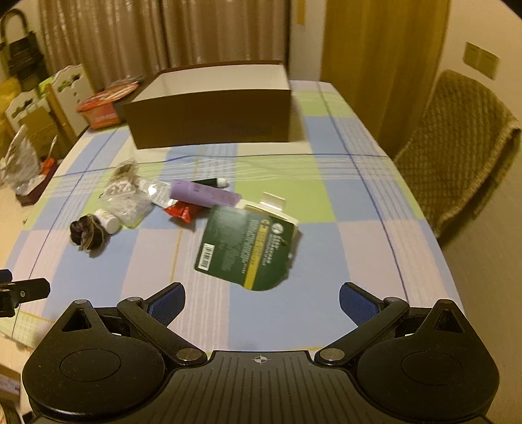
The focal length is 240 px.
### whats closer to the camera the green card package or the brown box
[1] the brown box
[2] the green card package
2

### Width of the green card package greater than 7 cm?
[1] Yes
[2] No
1

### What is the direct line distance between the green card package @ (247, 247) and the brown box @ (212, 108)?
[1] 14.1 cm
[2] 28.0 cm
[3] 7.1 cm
2

